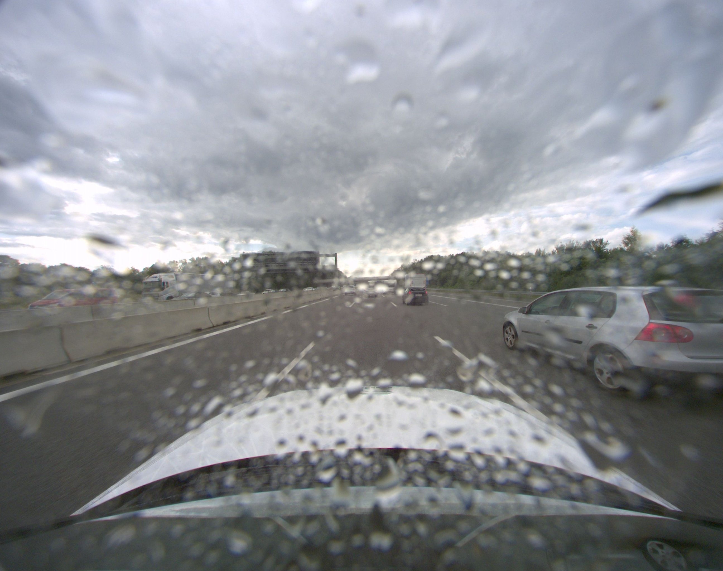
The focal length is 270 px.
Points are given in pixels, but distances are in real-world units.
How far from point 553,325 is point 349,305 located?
56.8 ft

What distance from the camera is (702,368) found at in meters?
2.67

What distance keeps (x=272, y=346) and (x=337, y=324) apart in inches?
162

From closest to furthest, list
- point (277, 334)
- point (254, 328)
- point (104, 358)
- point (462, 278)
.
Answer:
point (104, 358) → point (277, 334) → point (254, 328) → point (462, 278)

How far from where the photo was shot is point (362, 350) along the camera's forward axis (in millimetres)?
6306

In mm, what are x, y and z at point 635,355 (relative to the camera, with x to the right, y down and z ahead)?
(3347, 878, 3369)

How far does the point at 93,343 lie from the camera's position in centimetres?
619

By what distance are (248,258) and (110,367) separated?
230 feet

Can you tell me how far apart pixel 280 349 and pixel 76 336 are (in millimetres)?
4283

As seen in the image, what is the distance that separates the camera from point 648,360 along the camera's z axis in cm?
319

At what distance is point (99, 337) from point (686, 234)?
124 ft

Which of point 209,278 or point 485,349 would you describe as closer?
point 485,349

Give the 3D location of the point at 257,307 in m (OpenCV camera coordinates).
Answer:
(-6.17, 1.31, 15.35)

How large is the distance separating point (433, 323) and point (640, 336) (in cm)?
749

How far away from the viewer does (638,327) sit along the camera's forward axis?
333cm

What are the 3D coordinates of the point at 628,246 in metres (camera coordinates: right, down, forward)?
(28.08, -4.03, 29.06)

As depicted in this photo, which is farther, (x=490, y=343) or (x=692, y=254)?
(x=692, y=254)

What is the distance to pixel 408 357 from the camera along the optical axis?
5.76 m

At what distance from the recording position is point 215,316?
11155mm

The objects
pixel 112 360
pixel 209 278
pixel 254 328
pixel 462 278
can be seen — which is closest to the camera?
pixel 112 360

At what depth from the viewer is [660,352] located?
3.03m

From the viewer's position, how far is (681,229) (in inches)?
923

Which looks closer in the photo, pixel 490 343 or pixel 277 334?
pixel 490 343
